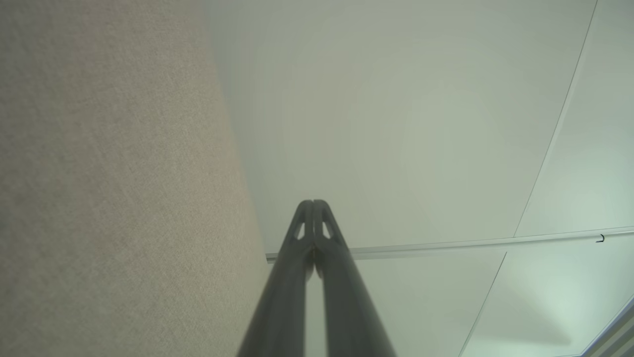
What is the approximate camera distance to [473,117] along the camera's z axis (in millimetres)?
707

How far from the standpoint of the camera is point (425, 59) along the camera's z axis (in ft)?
2.084

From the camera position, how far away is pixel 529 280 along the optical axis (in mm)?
1075

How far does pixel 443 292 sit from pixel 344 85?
40.55 inches

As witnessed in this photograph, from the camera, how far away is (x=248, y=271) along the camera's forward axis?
40.4 centimetres

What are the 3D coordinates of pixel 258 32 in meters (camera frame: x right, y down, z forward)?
(-0.148, -0.394, 0.595)

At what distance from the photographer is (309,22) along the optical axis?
0.589 meters

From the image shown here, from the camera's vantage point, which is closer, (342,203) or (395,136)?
(395,136)

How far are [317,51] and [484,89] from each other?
479mm

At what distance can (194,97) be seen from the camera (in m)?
0.279

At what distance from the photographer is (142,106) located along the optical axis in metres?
0.189

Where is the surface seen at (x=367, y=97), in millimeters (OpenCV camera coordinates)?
(143, -263, 684)

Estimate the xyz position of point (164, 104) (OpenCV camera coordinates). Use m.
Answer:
(-0.141, -0.079, 0.218)

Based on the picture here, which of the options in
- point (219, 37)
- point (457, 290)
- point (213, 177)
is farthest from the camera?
point (457, 290)

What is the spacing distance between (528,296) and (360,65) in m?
1.341

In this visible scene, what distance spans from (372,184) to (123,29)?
29.13 inches

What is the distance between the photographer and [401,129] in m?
0.733

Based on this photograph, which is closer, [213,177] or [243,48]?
[213,177]

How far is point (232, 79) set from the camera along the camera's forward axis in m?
0.643

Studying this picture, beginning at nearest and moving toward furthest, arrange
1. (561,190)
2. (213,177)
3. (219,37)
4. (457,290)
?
(213,177) < (219,37) < (561,190) < (457,290)

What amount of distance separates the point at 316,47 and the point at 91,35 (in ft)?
1.840

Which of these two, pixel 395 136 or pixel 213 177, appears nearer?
pixel 213 177

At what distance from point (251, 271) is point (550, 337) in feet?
5.359
